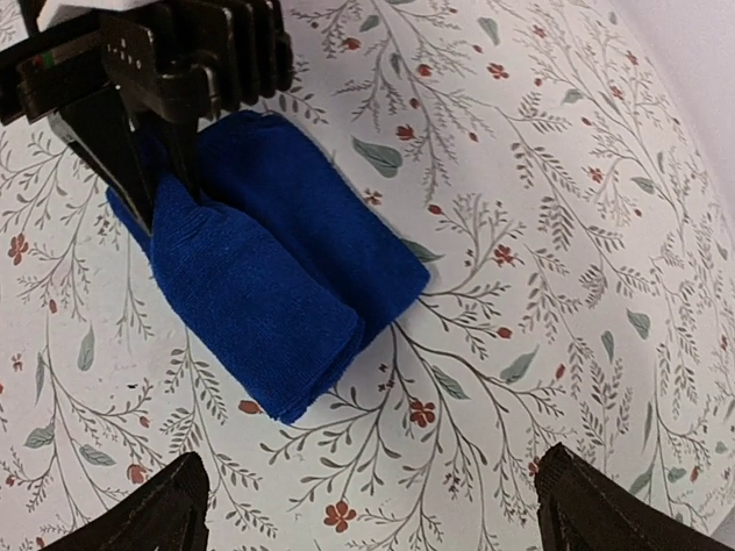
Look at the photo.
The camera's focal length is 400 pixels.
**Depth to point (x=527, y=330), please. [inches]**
The estimated depth of point (x=527, y=330) from the camera is 9.0 inches.

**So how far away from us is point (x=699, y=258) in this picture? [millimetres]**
The depth of point (x=699, y=258) is 276 millimetres.

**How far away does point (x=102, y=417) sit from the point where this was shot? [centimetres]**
The camera sees point (x=102, y=417) at a depth of 17.6 centimetres.

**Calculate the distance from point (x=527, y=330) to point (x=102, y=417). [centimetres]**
The distance separating point (x=527, y=330) and point (x=102, y=417) is roughly 25.4 centimetres.

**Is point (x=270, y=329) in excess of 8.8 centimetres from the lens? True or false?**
true

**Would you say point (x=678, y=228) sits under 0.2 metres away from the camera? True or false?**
false

